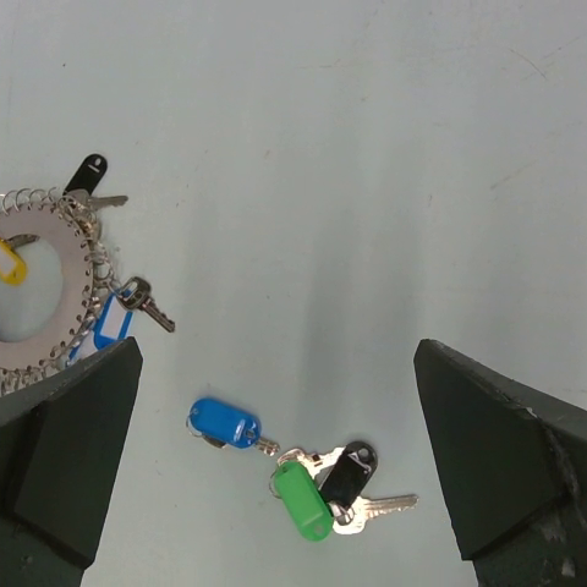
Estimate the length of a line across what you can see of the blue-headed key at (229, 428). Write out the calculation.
True size ≈ 6.3 cm
Opposite edges: (190, 412), (279, 448)
Size in pixels = √((279 − 190)² + (448 − 412)²) = 96 px
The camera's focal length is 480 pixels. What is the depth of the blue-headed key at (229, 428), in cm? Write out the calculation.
Depth = focal length × true size / size in pixels = 480 × 6.3 / 96 = 31.5 cm
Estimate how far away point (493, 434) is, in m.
0.096
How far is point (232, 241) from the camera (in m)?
0.345
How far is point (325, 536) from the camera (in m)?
0.283
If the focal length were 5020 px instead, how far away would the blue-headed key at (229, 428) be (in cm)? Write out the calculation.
Depth = focal length × true size / size in pixels = 5020 × 6.3 / 96 = 329.4 cm
